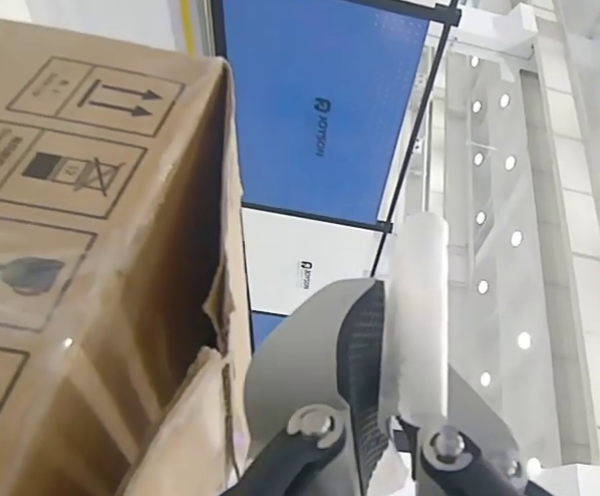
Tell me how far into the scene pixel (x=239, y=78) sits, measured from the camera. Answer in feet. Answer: 8.7 feet.
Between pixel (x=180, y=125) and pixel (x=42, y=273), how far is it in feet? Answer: 0.2 feet.
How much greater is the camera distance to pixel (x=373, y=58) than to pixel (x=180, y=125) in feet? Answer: 7.3 feet.
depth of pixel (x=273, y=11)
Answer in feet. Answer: 7.7 feet.
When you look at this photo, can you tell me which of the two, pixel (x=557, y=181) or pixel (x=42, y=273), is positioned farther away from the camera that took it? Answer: Pixel (x=557, y=181).
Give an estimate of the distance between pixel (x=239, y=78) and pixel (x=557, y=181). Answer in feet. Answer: 29.5 feet.
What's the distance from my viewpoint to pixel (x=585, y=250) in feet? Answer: 28.9 feet.
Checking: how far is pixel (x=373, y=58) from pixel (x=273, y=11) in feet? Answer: 1.6 feet.
